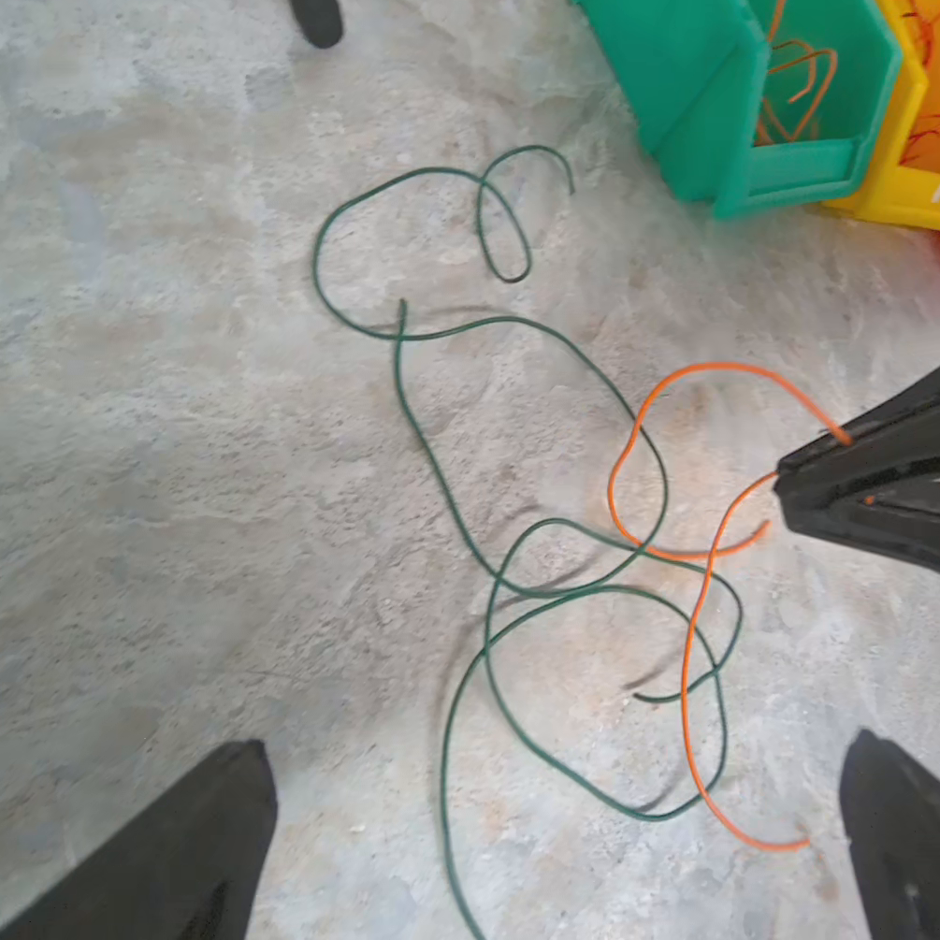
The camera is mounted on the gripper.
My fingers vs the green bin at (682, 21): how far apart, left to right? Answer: Relative to the jaws, the side-to-side position of the green bin is 55 mm right.
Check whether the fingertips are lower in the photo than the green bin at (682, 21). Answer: Yes.
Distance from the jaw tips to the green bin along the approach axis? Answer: Depth-wise, along the approach, the green bin lies in front of the fingers by 264 mm.
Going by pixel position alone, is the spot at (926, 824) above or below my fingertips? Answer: In the 2D image, the spot at (926, 824) is below the fingertips.
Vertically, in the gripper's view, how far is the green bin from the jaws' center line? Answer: Measured in the wrist cam image, the green bin's vertical distance from the end effector's aim line is 105 mm up.
